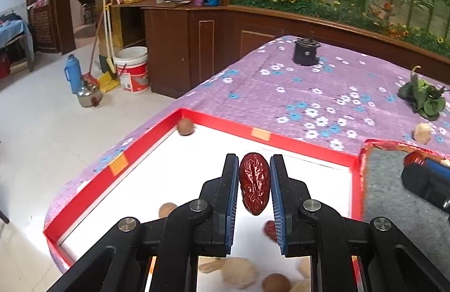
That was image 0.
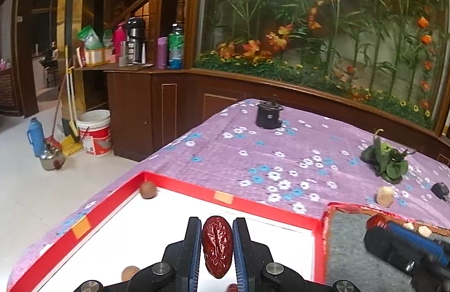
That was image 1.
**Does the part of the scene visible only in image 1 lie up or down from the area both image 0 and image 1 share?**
Up.

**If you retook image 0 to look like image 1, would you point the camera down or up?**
Up.

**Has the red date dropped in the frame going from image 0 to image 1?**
Yes.

